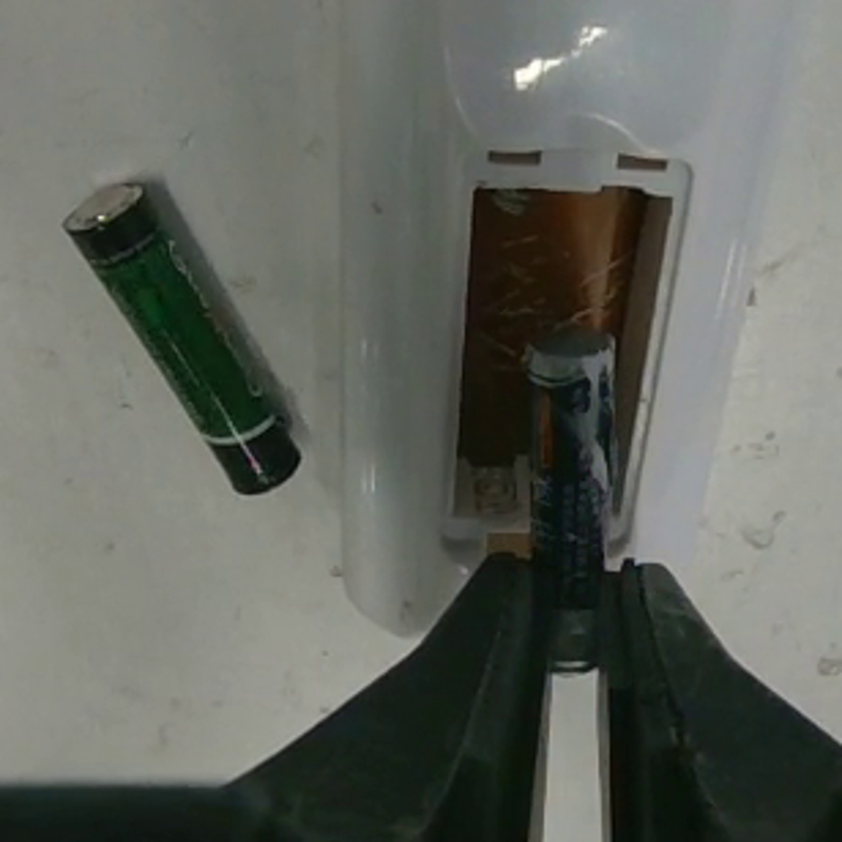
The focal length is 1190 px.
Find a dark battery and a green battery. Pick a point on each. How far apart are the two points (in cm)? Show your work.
Dark battery: pixel (567, 364), depth ~ 12.9 cm
Green battery: pixel (124, 244), depth ~ 13.7 cm
Offset in the image plane ~ 5.3 cm
Depth offset = 13.7 - 12.9 = 0.8 cm
Total distance = sqrt(offset in the image plane**2 + depth offset**2) = sqrt(5.3**2 + 0.8**2) = 5.4 cm
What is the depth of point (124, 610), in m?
0.180
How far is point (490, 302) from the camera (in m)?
0.134
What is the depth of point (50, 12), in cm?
12.7
